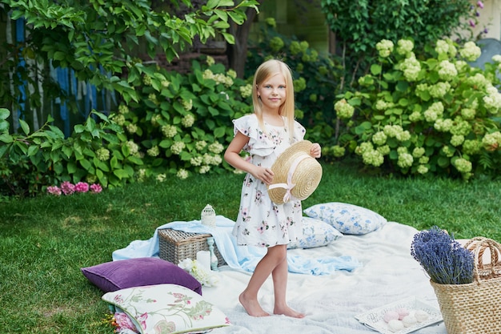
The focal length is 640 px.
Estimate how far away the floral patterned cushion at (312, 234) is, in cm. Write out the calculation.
Opposite edges: (288, 247), (343, 235)
Real size ≈ 40.4 cm
Size in the image = √((343 − 288)² + (247 − 235)²) = 56 px
Distance from the camera = focal length × real size / size in the image = 640 × 40.4 / 56 = 461.7 cm
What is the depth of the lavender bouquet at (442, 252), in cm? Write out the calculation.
Opposite edges: (414, 235), (472, 282)
Real size ≈ 33.5 cm
Size in the image = √((472 − 414)² + (282 − 235)²) = 75 px
Distance from the camera = focal length × real size / size in the image = 640 × 33.5 / 75 = 285.9 cm
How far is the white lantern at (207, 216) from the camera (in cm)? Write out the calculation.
Opposite edges: (208, 203), (208, 226)
Real size ≈ 15.2 cm
Size in the image = 226 − 203 = 23 px
Distance from the camera = focal length × real size / size in the image = 640 × 15.2 / 23 = 423.0 cm
